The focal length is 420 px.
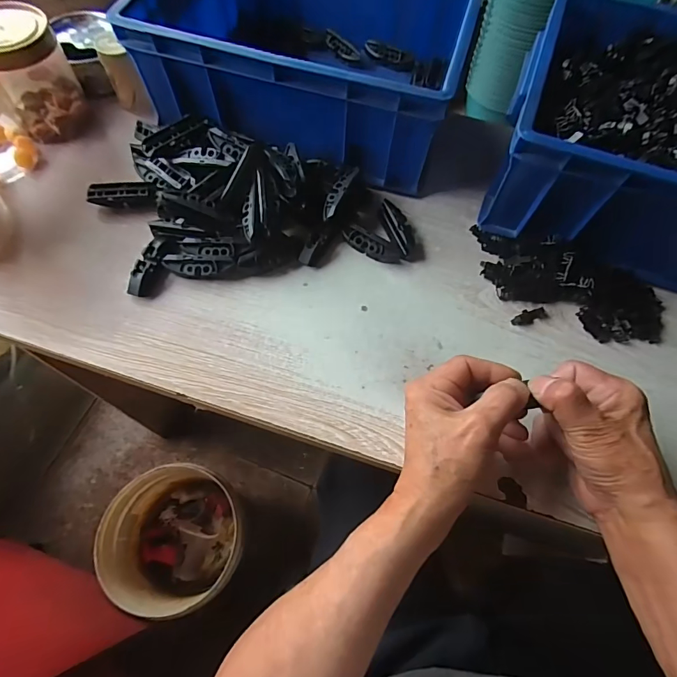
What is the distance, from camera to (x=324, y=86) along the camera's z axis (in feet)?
1.27

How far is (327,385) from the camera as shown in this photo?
383 mm

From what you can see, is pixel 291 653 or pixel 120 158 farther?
pixel 120 158

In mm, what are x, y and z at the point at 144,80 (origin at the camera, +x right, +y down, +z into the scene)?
(-209, -278, 447)

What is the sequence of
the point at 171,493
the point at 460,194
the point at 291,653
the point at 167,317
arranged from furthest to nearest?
the point at 171,493
the point at 460,194
the point at 167,317
the point at 291,653

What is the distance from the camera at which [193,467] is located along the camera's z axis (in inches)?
32.93

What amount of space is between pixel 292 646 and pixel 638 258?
1.477 ft

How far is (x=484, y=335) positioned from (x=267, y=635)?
1.012 ft

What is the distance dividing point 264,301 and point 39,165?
12.66 inches

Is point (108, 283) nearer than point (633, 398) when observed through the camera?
No

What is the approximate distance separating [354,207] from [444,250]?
0.355 ft

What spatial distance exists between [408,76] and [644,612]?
0.61 meters

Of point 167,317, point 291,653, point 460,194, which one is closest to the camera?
point 291,653

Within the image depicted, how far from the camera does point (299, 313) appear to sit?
1.360 ft

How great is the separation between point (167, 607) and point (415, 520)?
0.77 metres

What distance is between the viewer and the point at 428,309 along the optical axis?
0.42 m

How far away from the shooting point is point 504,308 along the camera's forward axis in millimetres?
423

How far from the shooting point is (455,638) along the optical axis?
0.41 meters

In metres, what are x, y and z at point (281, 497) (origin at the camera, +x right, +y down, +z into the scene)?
(-0.144, 0.401, 1.047)

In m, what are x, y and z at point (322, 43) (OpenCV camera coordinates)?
(-0.022, -0.403, 0.566)

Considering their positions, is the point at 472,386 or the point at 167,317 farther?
the point at 167,317

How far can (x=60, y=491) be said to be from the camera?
1023 millimetres

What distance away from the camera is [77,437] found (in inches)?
41.80
